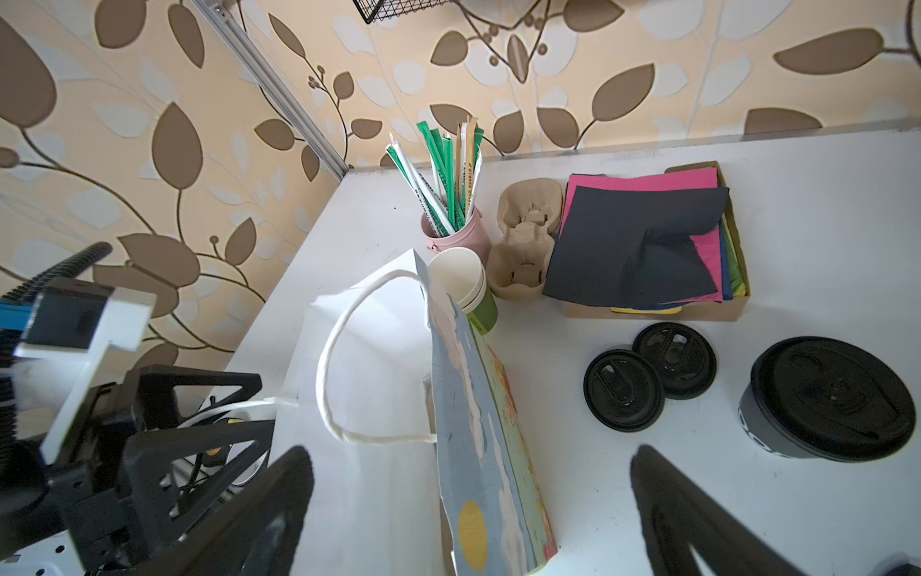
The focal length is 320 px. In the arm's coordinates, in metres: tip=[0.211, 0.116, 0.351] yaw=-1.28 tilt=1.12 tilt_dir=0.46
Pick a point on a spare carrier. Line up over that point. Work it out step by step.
Spare carrier: at (524, 238)
Going straight down, the gripper lands at: (573, 509)
Error right in the picture ~ -0.007 m
Error up in the picture ~ 0.325 m
Picture right, in the arm's axes = (cos(yaw), sin(yaw)) = (cos(-1.28), sin(-1.28)) = (0.287, -0.958)
Picture up, in the arm's axes = (-sin(yaw), cos(yaw)) = (0.958, 0.287)
Move = error right * picture right + error up * picture up = -0.007 * (0.287, -0.958) + 0.325 * (0.958, 0.287) = (0.309, 0.100) m
Goal = tip + move = (0.211, 0.116) + (0.309, 0.100) = (0.520, 0.216) m
Distance to move = sqrt(0.309**2 + 0.100**2) = 0.325 m
Lined up before the move (within 0.02 m)? 0.325 >= 0.02, so no
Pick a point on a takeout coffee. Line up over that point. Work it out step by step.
Takeout coffee: at (831, 399)
Going straight down, the gripper lands at: (573, 509)
Error right in the picture ~ 0.210 m
Error up in the picture ~ 0.056 m
Picture right, in the arm's axes = (cos(yaw), sin(yaw)) = (cos(-1.28), sin(-1.28)) = (0.287, -0.958)
Picture up, in the arm's axes = (-sin(yaw), cos(yaw)) = (0.958, 0.287)
Move = error right * picture right + error up * picture up = 0.210 * (0.287, -0.958) + 0.056 * (0.958, 0.287) = (0.114, -0.185) m
Goal = tip + move = (0.211, 0.116) + (0.114, -0.185) = (0.325, -0.069) m
Distance to move = sqrt(0.114**2 + (-0.185)**2) = 0.217 m
Lined up before the move (within 0.02 m)? 0.217 >= 0.02, so no
